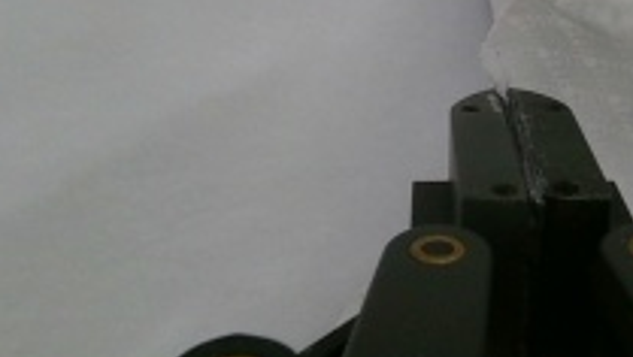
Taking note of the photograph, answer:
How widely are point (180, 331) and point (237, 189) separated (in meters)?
0.030

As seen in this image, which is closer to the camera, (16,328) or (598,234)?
(598,234)

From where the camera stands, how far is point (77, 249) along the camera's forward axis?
5.26 inches

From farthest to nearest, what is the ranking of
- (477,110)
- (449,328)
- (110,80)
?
(110,80)
(477,110)
(449,328)

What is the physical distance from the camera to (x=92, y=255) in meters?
0.134

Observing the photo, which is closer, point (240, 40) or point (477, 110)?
point (477, 110)

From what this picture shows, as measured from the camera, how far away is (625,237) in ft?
0.241

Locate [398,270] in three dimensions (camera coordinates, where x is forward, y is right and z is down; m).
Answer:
(0.073, 0.009, 0.010)

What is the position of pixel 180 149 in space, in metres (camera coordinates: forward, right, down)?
(0.144, -0.027, -0.006)

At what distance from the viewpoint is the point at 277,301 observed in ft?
0.453

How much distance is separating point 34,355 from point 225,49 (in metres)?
0.072

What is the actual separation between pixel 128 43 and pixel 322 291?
6.8 cm

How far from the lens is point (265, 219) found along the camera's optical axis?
0.470ft

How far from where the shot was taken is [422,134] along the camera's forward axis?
6.25 inches

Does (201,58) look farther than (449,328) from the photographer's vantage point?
Yes

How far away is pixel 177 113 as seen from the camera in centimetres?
14.7

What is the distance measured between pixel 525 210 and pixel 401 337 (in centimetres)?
2.8

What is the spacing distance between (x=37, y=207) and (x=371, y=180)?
0.066 meters

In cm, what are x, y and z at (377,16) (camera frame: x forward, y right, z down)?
(16.8, 1.6, -4.2)

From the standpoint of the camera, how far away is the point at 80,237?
134 millimetres

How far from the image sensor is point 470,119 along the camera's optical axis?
10.9cm

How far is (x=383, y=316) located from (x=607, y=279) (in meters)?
0.026

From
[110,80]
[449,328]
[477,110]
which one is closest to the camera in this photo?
[449,328]
